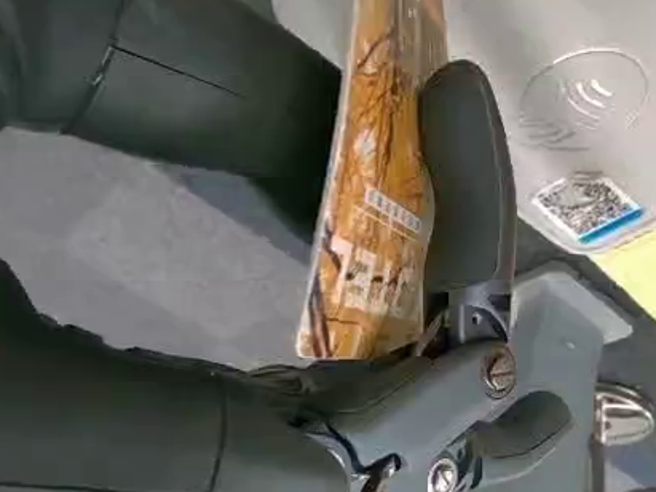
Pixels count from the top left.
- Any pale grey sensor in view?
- yes
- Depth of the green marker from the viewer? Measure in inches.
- This image doesn't seem to have a green marker in it.
